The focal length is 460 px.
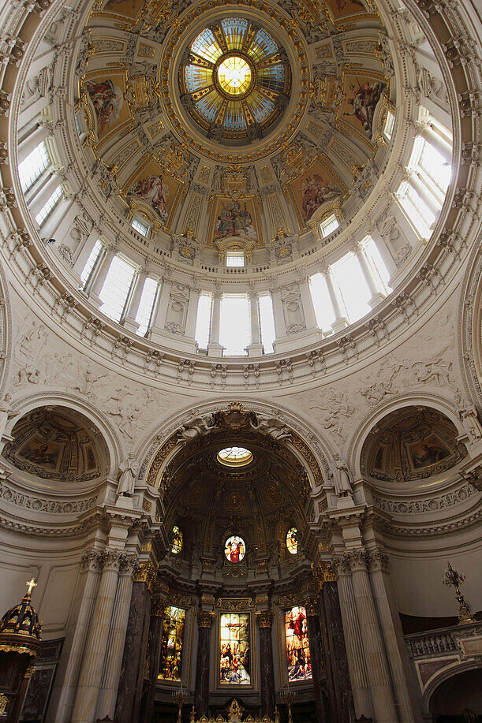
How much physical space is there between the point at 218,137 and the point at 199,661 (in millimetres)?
28054

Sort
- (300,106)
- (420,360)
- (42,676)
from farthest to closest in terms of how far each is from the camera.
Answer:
(300,106), (420,360), (42,676)

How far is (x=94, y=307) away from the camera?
18.8 meters

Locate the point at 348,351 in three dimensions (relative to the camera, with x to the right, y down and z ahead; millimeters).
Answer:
(4540, -445, 19620)

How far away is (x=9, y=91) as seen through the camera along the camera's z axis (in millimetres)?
13263

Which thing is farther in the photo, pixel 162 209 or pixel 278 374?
pixel 162 209

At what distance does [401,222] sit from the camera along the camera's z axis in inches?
796

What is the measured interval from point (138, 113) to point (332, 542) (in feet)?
78.0

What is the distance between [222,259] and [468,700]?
22.2 meters

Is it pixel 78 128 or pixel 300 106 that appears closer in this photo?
pixel 78 128

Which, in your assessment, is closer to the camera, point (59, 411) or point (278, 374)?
point (59, 411)

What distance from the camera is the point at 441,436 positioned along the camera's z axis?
1711cm

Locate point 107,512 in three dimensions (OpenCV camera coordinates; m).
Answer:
(-4.44, 5.03, 15.62)

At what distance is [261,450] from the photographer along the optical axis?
20898 millimetres

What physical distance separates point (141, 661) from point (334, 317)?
1563 centimetres

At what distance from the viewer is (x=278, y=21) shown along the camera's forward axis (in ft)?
82.4

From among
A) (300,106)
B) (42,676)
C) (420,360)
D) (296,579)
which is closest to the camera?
(42,676)

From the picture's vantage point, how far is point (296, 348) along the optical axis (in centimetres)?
2124

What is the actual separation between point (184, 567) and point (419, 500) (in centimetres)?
1088

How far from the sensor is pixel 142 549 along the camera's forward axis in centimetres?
1622

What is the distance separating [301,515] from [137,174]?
20033 mm

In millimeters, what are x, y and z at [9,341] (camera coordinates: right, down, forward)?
(-7521, -652, 15175)

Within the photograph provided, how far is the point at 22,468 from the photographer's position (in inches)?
670
